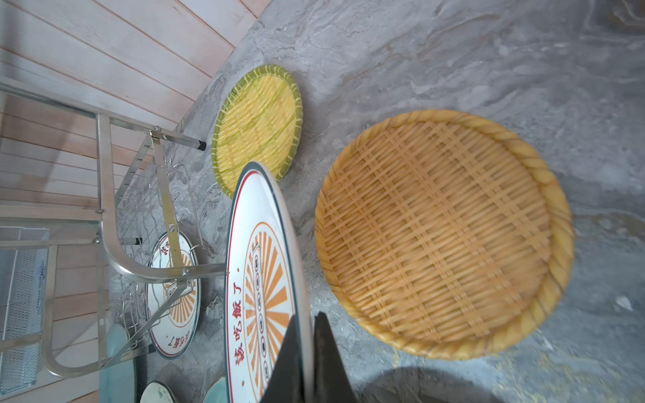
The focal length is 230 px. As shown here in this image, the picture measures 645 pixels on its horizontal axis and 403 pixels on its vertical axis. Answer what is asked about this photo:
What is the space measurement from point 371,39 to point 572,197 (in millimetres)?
221

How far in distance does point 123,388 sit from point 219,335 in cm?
36.5

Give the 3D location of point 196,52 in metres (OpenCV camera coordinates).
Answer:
(-0.208, -0.251, 0.413)

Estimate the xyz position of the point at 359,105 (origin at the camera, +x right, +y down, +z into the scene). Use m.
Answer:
(0.056, -0.097, 0.251)

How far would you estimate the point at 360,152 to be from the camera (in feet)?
0.733

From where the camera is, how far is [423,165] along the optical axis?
0.194 metres

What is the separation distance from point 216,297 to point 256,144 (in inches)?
9.23

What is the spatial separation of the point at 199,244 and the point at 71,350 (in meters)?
0.592

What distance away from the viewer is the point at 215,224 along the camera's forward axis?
38.7 centimetres

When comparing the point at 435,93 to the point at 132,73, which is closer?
the point at 435,93

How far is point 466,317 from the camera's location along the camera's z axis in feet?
0.536

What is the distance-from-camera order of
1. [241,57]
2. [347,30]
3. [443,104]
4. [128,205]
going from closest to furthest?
[443,104] < [347,30] < [241,57] < [128,205]

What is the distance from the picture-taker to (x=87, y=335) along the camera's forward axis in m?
0.651

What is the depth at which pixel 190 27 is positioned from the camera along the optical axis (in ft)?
1.246

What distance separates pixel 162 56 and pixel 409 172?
1.519 feet

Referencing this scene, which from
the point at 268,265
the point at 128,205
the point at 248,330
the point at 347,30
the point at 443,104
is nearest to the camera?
the point at 268,265

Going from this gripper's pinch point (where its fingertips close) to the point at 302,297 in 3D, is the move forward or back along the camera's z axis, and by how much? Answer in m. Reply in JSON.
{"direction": "back", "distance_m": 0.025}

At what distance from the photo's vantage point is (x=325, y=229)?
0.235 meters

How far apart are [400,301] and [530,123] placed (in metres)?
0.160

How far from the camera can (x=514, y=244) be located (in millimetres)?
154

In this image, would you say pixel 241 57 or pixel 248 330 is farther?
pixel 241 57

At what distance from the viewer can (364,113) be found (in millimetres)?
247

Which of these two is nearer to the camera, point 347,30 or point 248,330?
point 248,330

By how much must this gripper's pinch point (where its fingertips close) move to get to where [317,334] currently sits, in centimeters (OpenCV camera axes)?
(0.2, -0.5, -1.5)

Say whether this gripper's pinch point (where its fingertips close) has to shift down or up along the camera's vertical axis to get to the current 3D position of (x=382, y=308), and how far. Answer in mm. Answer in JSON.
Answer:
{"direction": "down", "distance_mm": 38}

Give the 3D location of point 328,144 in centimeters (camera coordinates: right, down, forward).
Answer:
(2.3, -6.0, 27.0)

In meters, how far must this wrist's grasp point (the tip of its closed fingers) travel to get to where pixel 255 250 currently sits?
0.086
